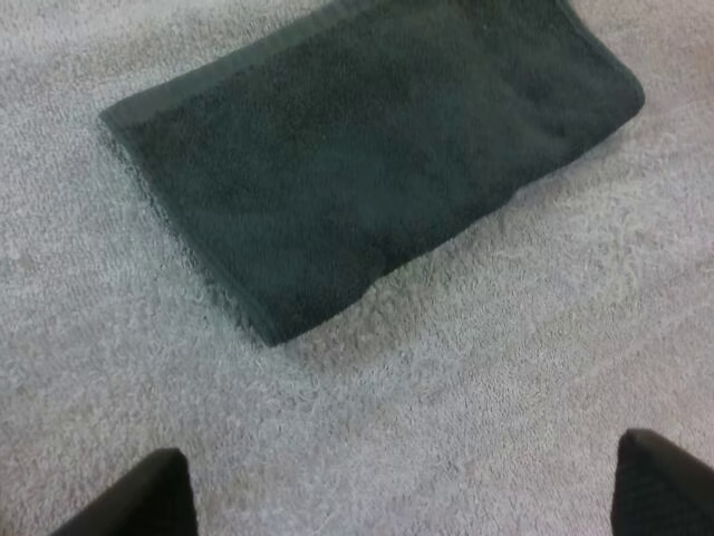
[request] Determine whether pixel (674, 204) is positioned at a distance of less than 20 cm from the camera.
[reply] No
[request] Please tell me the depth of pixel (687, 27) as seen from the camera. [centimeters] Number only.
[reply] 47.9
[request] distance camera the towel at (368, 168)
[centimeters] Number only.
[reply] 35.2
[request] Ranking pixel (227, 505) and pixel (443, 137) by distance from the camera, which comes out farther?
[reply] pixel (443, 137)
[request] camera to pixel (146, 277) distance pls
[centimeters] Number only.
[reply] 30.7
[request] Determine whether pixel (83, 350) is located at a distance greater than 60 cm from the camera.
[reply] No
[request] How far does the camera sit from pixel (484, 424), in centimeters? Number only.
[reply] 34.4
